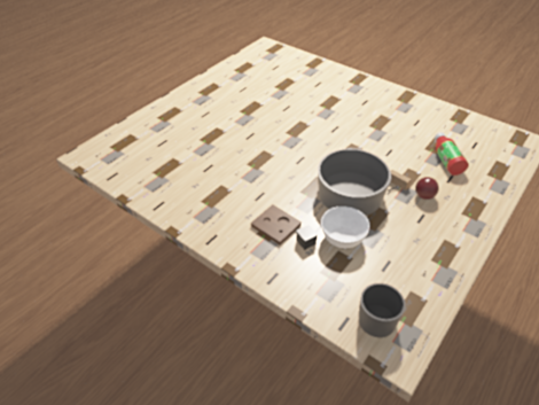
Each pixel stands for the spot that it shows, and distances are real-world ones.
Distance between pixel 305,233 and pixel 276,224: 81 mm
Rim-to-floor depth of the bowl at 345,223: 45 mm
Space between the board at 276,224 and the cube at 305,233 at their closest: 18 mm
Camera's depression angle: 45 deg
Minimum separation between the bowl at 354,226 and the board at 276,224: 54 mm
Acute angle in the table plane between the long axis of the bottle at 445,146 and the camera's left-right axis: 83 deg
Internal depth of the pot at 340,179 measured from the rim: 71 mm
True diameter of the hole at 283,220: 28 mm
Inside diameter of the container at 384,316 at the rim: 76 mm
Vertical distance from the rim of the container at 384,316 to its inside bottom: 65 mm
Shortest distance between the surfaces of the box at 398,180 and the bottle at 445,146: 115 mm
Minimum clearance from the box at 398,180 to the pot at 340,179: 28 mm
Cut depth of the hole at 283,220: 6 mm
